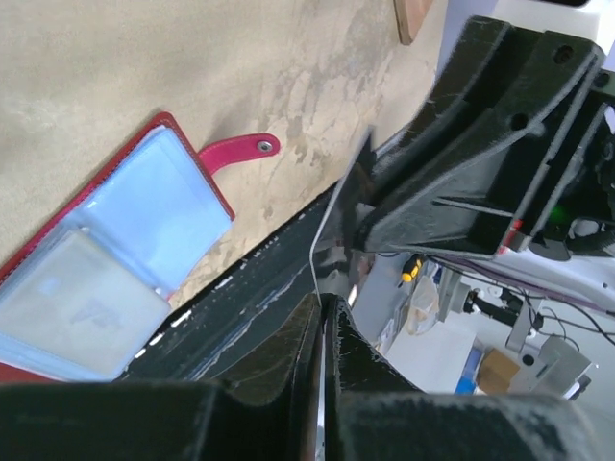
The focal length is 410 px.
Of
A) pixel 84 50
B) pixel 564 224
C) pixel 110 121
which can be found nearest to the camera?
pixel 84 50

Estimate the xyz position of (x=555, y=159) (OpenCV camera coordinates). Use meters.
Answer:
(0.113, -0.032, 0.177)

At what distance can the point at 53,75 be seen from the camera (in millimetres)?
191

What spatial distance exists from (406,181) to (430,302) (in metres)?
0.882

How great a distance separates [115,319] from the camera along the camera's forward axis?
25.0 centimetres

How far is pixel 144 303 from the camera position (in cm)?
26.4

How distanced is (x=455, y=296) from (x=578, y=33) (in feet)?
4.484

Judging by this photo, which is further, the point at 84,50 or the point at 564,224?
the point at 564,224

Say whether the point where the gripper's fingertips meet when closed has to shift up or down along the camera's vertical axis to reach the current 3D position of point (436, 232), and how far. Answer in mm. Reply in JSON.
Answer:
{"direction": "up", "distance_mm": 25}

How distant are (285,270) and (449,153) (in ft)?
0.926

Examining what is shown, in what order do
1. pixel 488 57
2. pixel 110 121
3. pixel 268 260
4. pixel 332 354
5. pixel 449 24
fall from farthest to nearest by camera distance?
pixel 449 24 → pixel 268 260 → pixel 110 121 → pixel 488 57 → pixel 332 354

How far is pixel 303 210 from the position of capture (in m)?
0.430

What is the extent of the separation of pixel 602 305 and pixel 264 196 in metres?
0.383

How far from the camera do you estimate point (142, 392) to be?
0.110ft

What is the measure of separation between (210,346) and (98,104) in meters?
0.212

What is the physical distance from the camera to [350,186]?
0.517ft

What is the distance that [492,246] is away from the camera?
0.183 meters

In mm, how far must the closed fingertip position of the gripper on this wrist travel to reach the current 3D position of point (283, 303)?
294

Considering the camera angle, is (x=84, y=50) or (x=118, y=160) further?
(x=118, y=160)

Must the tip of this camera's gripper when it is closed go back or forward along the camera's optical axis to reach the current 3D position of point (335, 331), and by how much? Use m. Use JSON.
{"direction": "back", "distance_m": 0.045}

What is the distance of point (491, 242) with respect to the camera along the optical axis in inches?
7.19

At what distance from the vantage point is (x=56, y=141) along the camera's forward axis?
201 mm

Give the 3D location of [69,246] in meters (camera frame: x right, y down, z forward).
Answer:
(-0.116, 0.008, 0.214)

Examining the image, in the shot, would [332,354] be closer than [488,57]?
Yes

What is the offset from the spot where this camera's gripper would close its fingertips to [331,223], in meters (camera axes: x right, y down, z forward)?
(0.002, -0.028, 0.005)

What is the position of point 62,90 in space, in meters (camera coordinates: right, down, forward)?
(-0.109, -0.063, 0.196)

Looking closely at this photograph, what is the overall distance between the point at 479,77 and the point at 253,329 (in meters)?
0.302
